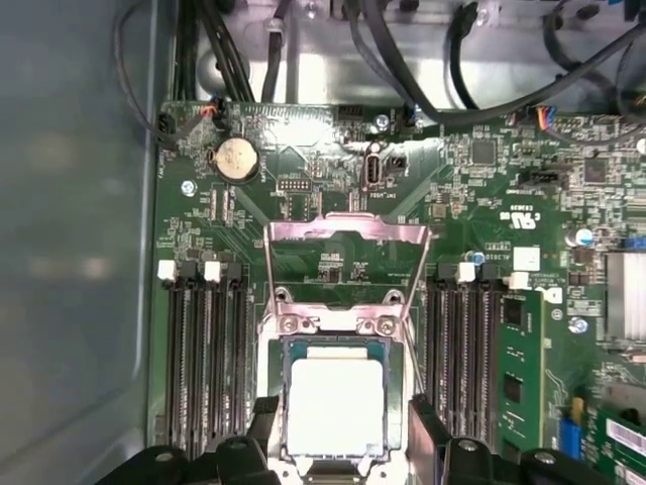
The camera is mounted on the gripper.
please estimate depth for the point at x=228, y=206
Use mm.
197
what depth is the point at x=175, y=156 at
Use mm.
198
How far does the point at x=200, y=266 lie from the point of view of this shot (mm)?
194
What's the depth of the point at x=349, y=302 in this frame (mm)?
196
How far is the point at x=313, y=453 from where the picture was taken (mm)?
186
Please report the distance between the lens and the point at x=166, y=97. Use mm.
206
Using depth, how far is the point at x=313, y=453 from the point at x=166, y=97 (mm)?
191
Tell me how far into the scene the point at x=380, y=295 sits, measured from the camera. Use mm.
197
